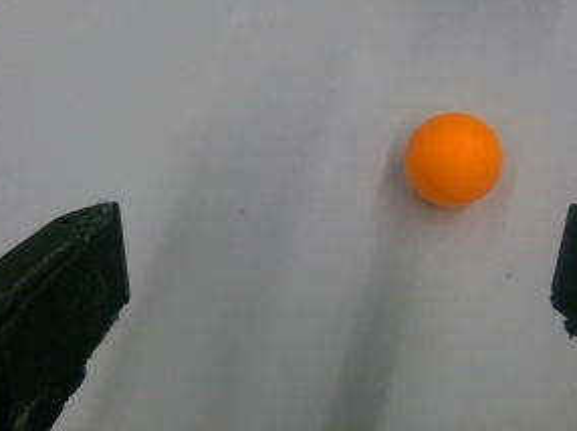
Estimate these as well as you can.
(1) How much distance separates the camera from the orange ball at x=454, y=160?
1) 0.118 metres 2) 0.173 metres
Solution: 2) 0.173 metres
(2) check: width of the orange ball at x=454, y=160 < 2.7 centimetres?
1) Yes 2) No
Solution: 2) No
